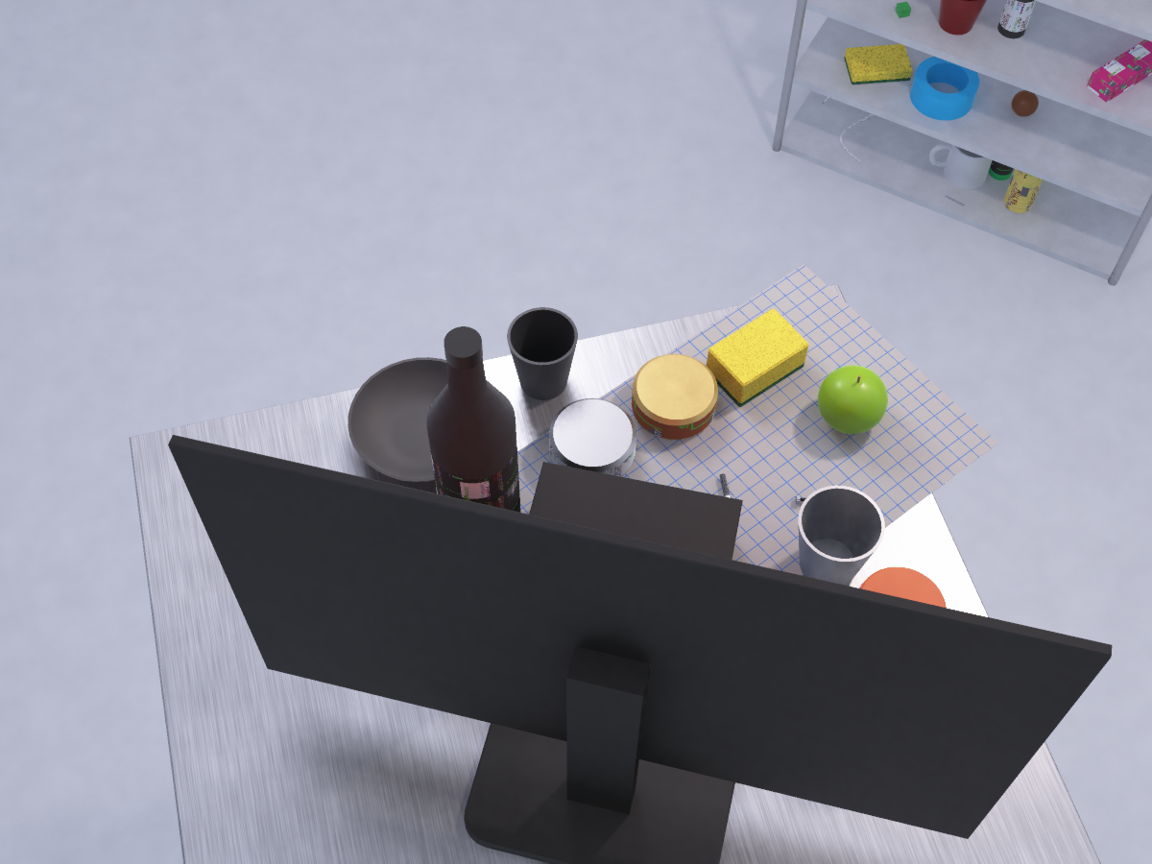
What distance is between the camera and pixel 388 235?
2.759 metres

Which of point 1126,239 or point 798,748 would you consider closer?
point 798,748

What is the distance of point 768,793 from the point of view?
4.187 feet

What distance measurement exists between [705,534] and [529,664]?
280 mm

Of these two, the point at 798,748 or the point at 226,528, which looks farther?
the point at 798,748

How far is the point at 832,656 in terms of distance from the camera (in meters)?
0.959

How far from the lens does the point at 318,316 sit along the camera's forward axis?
8.726ft

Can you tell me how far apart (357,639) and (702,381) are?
481mm

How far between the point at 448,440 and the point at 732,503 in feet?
0.909

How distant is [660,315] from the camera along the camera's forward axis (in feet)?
8.741

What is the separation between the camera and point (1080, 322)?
266.1 cm

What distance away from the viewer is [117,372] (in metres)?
2.593

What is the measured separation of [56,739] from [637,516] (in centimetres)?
130.1

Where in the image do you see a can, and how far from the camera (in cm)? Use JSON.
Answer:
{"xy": [674, 396], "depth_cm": 145.0}

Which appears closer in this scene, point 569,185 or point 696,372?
point 696,372

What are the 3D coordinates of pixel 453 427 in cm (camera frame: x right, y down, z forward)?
(-10.2, -0.4, 122.2)

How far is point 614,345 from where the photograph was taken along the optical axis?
1526 millimetres

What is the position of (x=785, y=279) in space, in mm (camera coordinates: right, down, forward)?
(224, -162, 1571)
